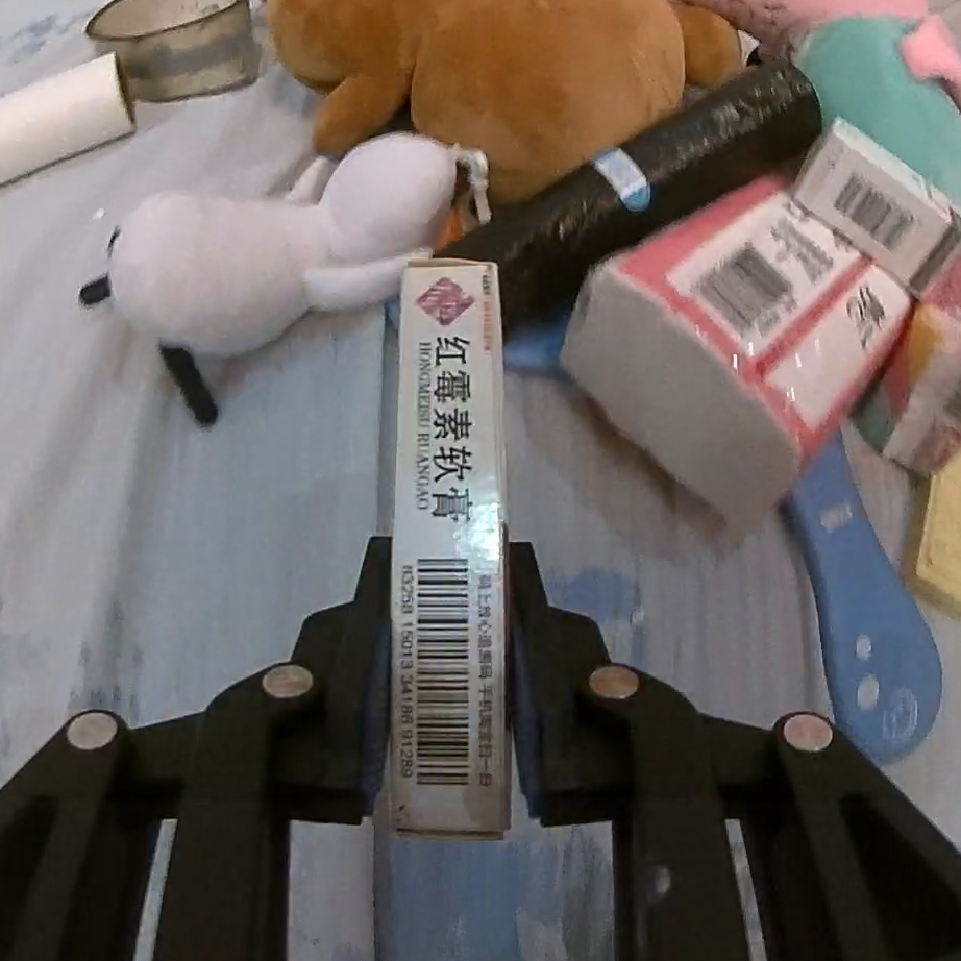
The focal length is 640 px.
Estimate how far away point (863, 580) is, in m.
0.183
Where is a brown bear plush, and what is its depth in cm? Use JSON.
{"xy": [477, 26], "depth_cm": 20.2}
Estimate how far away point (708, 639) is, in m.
0.183
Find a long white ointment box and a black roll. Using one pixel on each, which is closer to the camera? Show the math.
Long white ointment box: at (451, 464), depth ≈ 10.0 cm
Black roll: at (655, 182), depth ≈ 18.4 cm
Compare the depths: 10.0 < 18.4
Closer to the camera: long white ointment box
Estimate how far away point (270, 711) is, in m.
0.069
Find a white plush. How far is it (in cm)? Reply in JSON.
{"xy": [259, 255], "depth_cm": 19.6}
